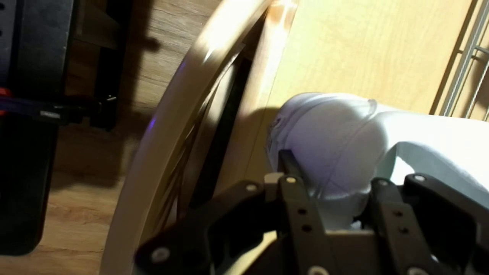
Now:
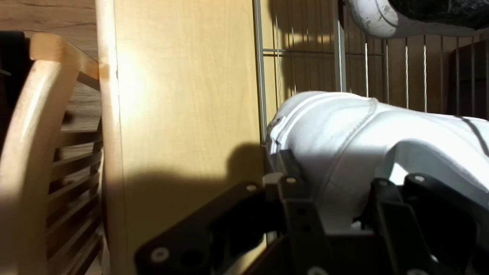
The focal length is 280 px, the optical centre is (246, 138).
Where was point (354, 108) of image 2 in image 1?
moved
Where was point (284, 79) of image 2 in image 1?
[471, 91]
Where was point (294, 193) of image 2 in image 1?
on the gripper
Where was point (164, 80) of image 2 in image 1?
[340, 46]
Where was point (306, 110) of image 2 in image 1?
moved
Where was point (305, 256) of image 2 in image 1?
on the gripper
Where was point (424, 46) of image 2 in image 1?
out of view
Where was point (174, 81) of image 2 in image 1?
[350, 51]
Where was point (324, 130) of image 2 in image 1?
moved
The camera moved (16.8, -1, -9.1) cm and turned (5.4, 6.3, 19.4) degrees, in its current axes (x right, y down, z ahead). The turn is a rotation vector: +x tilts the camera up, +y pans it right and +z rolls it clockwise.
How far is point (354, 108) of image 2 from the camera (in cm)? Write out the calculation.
Match in image 1: it moved, so can't triangulate
Depth by eye ~ 15.3 cm
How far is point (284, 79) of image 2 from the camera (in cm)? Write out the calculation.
Match in image 1: (471, 91)
Lens distortion: small
Corrected for the turn = (471, 91) rotated by (-5.4, -6.3, -19.4) degrees = (400, 59)
Shift in x = 400 - 284 = 116 px
Pixels from centre = 400 - 246 = 154 px
Depth = (focal length * move right - pixels from centre * move ahead) / shift = (280 * 16.8 - 154 * (-9.1)) / 116 = (4704 - (-1401.4)) / 116 = 6105.4 / 116 = 52.6 cm
